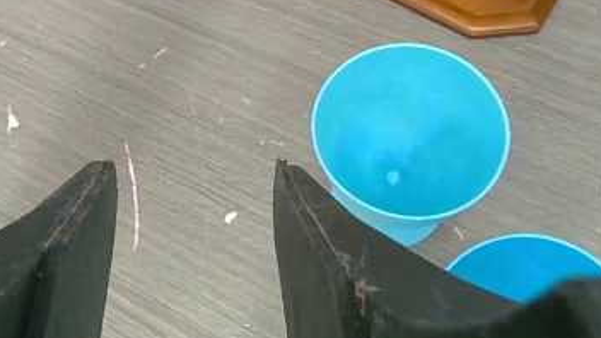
Moving straight along its axis, the tool tip reaches the level of the turquoise plastic cup seen at (410,132) after 5.7 inches.
The horizontal offset in the image from the tool tip to the turquoise plastic cup seen at (410,132) is 4.7 inches right.
